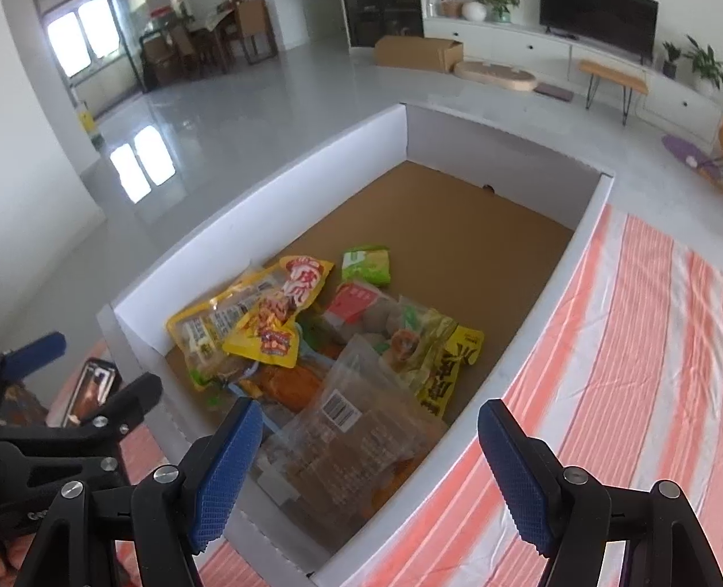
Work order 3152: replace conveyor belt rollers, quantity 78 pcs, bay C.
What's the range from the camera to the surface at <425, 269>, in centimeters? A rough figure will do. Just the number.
37

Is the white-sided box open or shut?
Open

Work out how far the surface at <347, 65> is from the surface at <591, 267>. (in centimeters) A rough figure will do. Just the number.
299

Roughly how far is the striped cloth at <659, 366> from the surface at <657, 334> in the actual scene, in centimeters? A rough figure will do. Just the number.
4

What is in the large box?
Packaged snacks

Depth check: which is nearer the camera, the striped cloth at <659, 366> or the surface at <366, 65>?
striped cloth at <659, 366>

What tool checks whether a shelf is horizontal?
A spirit level

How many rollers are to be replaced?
78 pcs

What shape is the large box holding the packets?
It is rectangular with low sides.

